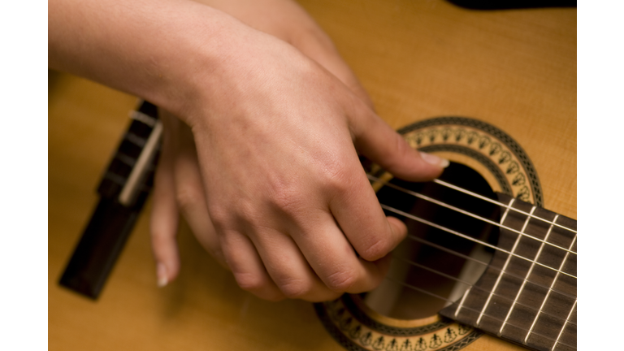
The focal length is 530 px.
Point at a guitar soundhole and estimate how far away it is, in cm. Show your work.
Location: (433, 247)
Endpoints: (399, 318), (472, 171)
Size in the image = sqrt((472 - 399)**2 + (318 - 171)**2) = 164 px
Real size ~ 8.2 cm
Distance = focal length * real size / size in the image = 530 * 8.2 / 164 = 26.5 cm
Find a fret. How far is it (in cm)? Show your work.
Location: (504, 266)
Endpoints: (477, 326), (534, 207)
Size in the image = sqrt((534 - 477)**2 + (326 - 207)**2) = 132 px
Real size ~ 5.5 cm
Distance = focal length * real size / size in the image = 530 * 5.5 / 132 = 22.1 cm
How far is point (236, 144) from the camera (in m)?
0.199
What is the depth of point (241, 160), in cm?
19.8
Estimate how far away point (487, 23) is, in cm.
25.2
